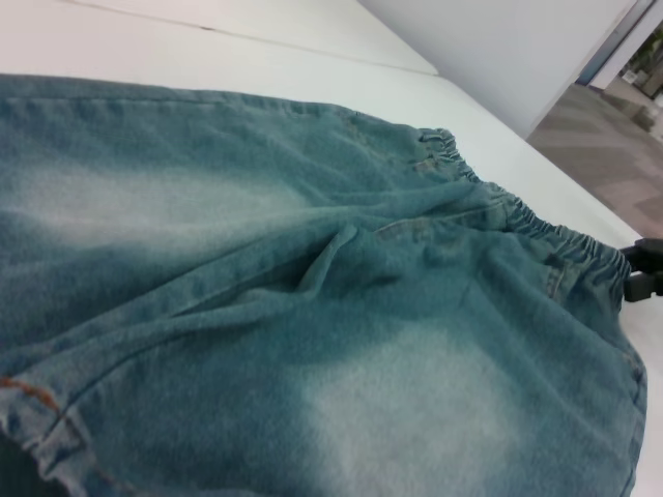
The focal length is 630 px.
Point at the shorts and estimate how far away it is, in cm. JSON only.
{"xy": [310, 312], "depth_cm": 31.3}
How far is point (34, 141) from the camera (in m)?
0.310
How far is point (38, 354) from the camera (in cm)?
20.6
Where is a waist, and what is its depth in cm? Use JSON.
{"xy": [517, 212], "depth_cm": 54.2}
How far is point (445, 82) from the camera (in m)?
0.929
